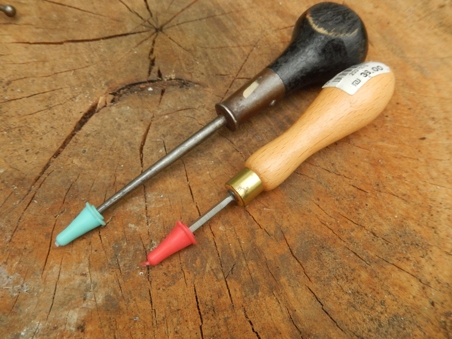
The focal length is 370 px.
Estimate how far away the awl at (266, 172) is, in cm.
19.0
